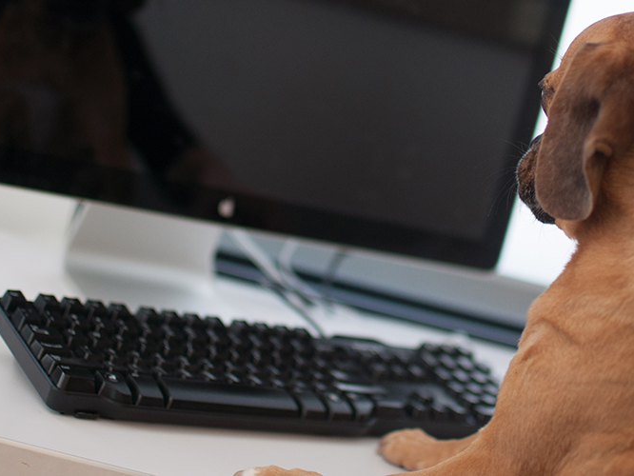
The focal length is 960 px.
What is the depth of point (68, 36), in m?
0.914
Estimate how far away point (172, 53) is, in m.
0.959
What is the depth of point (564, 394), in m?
0.666
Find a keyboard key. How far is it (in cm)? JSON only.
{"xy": [230, 399], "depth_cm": 70.8}
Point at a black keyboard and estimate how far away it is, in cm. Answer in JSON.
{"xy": [236, 370], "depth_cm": 75.3}
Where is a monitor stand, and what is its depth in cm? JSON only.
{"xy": [139, 255], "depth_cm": 106.2}
